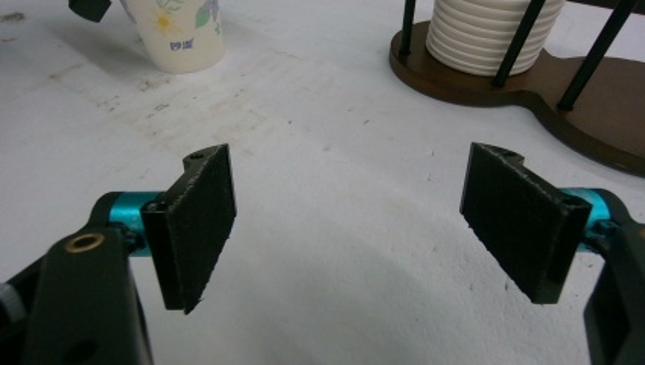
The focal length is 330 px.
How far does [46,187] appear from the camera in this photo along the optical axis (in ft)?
0.53

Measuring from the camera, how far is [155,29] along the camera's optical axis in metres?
0.21

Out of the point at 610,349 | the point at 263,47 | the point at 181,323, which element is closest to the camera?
the point at 610,349

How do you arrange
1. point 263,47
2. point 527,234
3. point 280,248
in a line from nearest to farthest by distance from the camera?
point 527,234
point 280,248
point 263,47

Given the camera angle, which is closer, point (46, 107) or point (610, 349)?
point (610, 349)

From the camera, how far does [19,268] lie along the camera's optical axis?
0.13 metres

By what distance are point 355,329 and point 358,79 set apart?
6.44 inches

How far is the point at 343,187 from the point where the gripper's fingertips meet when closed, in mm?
48

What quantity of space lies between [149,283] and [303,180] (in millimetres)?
79

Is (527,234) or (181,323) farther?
(181,323)

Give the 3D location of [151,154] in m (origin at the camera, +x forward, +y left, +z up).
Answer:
(0.176, 0.091, 0.016)

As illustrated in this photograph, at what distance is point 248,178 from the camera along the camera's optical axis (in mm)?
163

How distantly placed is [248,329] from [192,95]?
15.7 centimetres

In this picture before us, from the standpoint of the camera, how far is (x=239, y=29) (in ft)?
0.92

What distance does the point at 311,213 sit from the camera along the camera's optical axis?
5.86 inches

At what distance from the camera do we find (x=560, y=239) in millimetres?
70

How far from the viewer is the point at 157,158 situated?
173 millimetres

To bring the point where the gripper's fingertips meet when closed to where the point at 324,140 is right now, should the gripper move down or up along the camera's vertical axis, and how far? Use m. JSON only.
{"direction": "up", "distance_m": 0.032}

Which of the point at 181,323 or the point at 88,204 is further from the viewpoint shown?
the point at 88,204

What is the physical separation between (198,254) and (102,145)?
144 mm

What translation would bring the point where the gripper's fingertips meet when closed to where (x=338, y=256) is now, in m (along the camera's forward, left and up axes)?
(0.022, 0.002, -0.022)

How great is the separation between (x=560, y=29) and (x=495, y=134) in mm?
172

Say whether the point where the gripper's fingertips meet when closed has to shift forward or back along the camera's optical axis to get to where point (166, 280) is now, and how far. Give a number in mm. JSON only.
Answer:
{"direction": "back", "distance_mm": 44}

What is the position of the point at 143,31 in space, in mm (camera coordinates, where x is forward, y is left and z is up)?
(214, 116, 99)

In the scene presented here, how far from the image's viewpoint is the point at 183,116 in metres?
0.20

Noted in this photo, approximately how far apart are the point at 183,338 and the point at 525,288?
0.351 ft

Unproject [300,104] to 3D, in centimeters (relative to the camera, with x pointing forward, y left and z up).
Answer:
(20.6, 1.3, 4.9)
